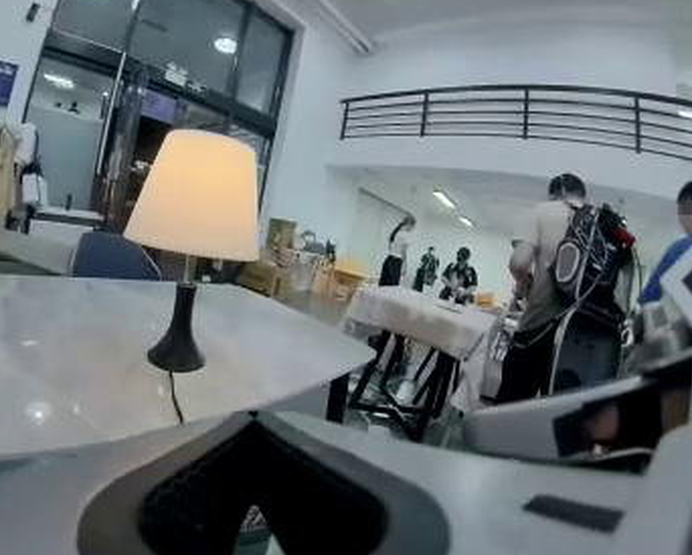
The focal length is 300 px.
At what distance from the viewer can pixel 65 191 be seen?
2.240 m

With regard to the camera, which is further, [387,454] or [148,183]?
[148,183]

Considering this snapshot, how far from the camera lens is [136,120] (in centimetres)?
250.3

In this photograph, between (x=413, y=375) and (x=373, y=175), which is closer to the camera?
(x=413, y=375)

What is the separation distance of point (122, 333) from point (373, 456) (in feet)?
1.856

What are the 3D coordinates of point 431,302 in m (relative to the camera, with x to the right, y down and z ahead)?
(0.496, 0.145, 1.833)

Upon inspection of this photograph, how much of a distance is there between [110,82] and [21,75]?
1025 mm

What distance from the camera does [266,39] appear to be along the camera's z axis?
3.938m

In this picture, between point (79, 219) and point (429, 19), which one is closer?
point (79, 219)

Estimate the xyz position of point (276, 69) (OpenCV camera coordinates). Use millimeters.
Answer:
(-927, -3343, 4250)

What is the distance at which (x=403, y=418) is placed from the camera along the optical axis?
1.877 metres

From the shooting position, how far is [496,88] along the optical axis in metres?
4.017

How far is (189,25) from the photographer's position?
292.0 cm

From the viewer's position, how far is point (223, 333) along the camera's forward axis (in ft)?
2.052

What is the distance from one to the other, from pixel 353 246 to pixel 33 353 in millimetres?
5792

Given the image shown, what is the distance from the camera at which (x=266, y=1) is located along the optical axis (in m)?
3.461

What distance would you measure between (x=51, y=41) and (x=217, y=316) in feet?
12.072
